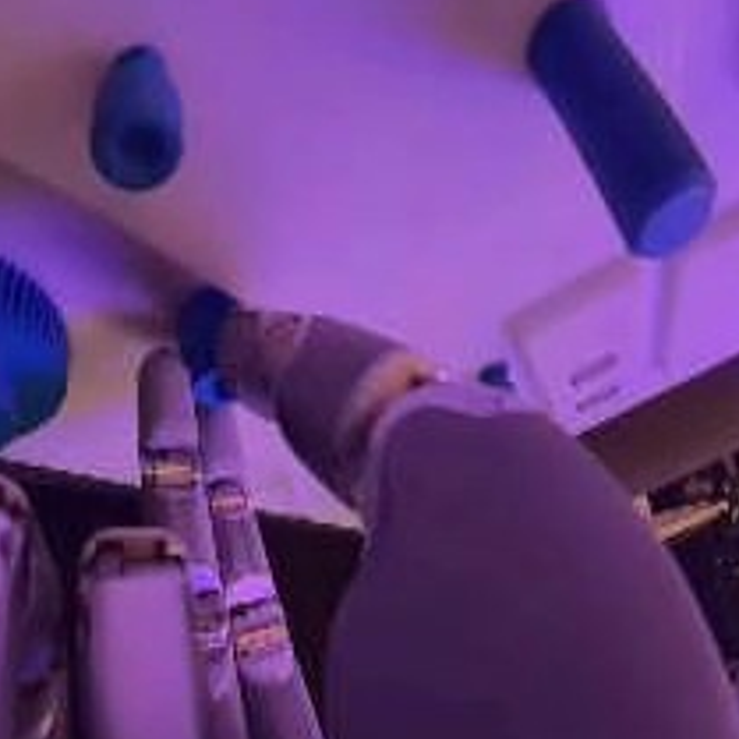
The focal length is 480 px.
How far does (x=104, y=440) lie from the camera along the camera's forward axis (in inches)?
6.37

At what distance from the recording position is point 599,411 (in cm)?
27.1

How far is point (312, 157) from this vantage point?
8.9 cm

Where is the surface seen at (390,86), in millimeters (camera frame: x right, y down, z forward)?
(4, -40, 82)

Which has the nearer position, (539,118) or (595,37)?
(595,37)

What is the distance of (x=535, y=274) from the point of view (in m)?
0.161

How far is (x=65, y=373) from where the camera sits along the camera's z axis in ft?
0.370

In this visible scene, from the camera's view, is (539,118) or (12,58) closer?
(12,58)

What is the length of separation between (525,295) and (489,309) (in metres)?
0.013

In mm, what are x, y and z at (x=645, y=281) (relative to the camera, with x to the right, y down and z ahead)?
(104, -31, 167)

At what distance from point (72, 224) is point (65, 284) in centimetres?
1.7

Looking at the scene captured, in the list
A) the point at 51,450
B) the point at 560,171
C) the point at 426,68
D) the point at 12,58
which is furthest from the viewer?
the point at 51,450

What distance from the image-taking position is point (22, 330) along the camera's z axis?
0.094 metres

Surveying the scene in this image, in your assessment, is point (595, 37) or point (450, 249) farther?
point (450, 249)

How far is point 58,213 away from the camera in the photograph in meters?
0.089

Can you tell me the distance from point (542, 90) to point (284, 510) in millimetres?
227

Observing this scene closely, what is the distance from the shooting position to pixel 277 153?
3.38 inches

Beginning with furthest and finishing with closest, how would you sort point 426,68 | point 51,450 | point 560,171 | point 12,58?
point 51,450 → point 560,171 → point 426,68 → point 12,58

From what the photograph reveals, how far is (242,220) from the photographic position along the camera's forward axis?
0.311 feet

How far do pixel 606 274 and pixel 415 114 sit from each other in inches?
4.30

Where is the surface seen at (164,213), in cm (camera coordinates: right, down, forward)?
(-3.8, -2.5, 8.6)

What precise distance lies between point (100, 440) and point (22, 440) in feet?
0.097

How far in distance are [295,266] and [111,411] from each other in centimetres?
8.6
